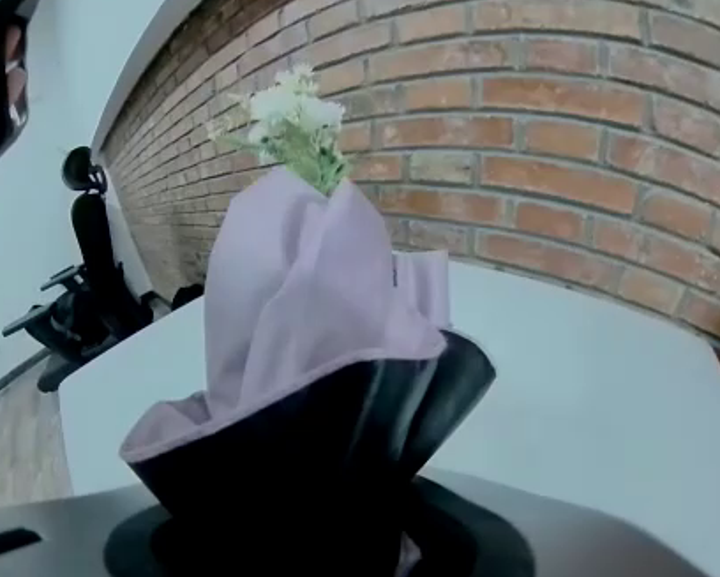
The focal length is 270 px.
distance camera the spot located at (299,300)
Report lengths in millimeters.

75

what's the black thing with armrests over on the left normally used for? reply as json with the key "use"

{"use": "sitting on"}

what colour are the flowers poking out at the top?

they're white.

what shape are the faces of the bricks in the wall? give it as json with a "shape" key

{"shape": "rectangular"}

